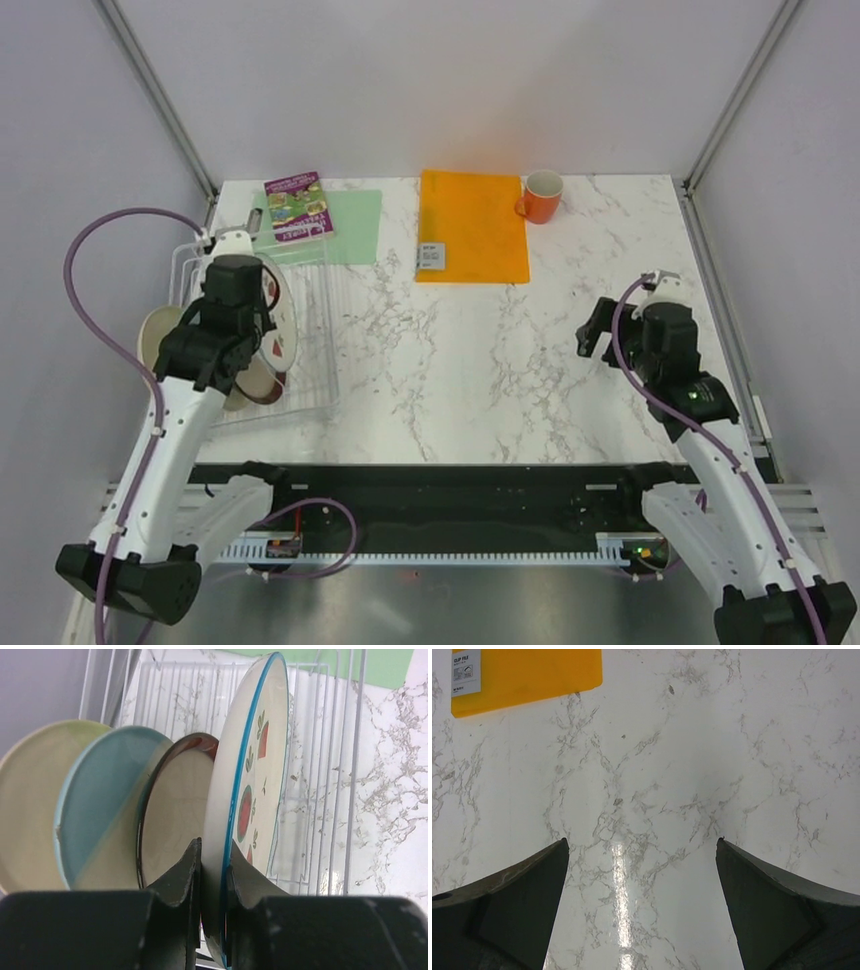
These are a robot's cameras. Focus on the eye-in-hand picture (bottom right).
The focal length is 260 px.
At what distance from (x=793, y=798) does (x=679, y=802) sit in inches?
4.62

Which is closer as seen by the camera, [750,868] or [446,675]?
[750,868]

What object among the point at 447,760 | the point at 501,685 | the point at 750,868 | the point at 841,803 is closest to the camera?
the point at 750,868

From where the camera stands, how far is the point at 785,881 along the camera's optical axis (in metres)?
0.086

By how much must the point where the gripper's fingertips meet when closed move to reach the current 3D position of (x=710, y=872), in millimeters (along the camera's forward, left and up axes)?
(133, -72, -47)

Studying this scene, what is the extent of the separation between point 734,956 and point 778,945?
0.726 ft

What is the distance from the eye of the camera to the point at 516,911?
0.293ft

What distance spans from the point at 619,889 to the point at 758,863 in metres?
0.226

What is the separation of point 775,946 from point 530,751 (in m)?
0.364

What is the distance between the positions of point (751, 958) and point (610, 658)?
36.4cm

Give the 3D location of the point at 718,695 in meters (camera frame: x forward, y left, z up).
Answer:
(0.300, -0.085, 0.131)

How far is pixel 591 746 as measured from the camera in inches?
13.22

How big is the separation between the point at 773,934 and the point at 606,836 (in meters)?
0.249

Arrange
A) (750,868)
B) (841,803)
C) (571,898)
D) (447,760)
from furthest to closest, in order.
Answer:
(447,760), (571,898), (841,803), (750,868)

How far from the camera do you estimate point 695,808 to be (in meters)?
0.293

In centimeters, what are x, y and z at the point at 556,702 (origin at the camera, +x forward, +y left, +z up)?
(35.8, 12.2, 14.9)

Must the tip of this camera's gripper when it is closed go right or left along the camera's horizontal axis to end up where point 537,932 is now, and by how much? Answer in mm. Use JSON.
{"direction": "left", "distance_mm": 42}

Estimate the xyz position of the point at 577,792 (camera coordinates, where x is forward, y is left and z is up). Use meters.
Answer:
(0.334, 0.086, 0.023)

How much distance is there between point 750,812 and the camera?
0.278 meters

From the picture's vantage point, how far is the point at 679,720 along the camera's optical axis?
1.014 ft

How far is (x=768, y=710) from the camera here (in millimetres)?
284

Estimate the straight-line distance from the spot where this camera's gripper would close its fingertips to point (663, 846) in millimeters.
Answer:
152

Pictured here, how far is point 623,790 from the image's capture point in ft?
1.043

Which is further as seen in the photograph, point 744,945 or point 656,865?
point 656,865

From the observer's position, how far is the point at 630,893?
302 mm

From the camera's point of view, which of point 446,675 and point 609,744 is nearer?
point 609,744

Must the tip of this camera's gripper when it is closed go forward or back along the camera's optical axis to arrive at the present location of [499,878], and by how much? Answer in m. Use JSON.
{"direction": "back", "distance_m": 0.057}
